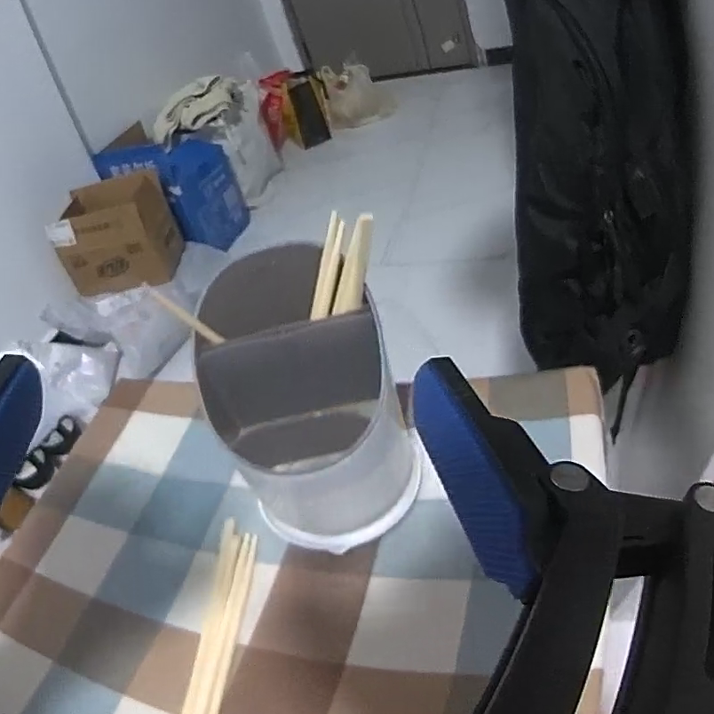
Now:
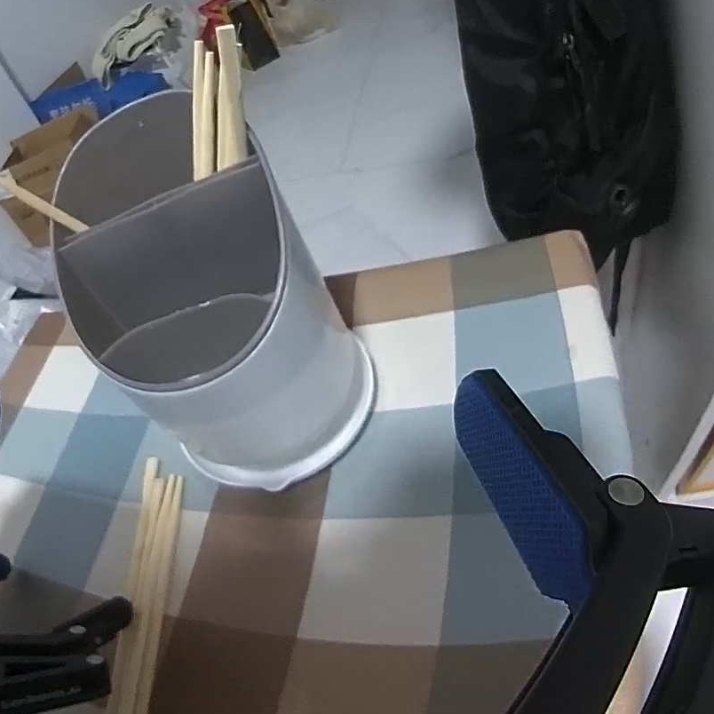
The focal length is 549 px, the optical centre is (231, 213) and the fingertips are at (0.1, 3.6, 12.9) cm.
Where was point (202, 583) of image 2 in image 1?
[270, 620]
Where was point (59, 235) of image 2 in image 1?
[198, 341]
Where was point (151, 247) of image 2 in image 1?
[276, 365]
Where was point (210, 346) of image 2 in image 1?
[315, 445]
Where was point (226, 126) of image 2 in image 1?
[348, 282]
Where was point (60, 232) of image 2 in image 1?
[199, 340]
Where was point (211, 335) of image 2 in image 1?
[319, 437]
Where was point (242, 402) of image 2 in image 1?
[330, 487]
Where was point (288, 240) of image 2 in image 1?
[389, 377]
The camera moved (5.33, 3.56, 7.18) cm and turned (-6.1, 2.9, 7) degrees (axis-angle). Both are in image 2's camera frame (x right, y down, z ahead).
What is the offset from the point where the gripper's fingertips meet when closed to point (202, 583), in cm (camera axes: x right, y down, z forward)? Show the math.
In image 1: (270, 620)
Lens distortion: too large to triangulate
Depth ≈ 22.7 cm
Right of the camera ≈ -1.4 cm
Down from the camera ≈ 18.3 cm
Offset = (right, down, depth) - fingertips = (-1.4, 18.3, 22.7) - (0.1, 3.6, 12.9) = (-1.5, 14.7, 9.8) cm
Is that point where the fingertips would close? no
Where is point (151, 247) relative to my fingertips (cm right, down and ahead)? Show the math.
In image 1: (276, 365)
Lens distortion: small
Corrected for the turn = (276, 365) rotated by (6.1, -2.9, -7) degrees = (262, 299)
Disparity in x = 262 - 151 = 111 px
Pixels from centre = 262 - 231 = 31 px
Depth = (focal length * move right - pixels from centre * move ahead) / disparity = (549 * 5.33 - 31 * 7.18) / 111 = (2926.17 - 222.58) / 111 = 2703.59 / 111 = 24.4 cm
Right of the camera = (x - centre x) * depth / focal length = (151 - 231) * 24.4 / 549 = -3.6 cm
Down from the camera = (y - centre y) * depth / focal length = (247 - 213) * 24.4 / 549 = 1.5 cm
Offset = (right, down, depth) - fingertips = (-3.6, 1.5, 24.4) - (0.1, 3.6, 12.9) = (-3.7, -2.1, 11.5) cm
Is that point where the fingertips would close? no
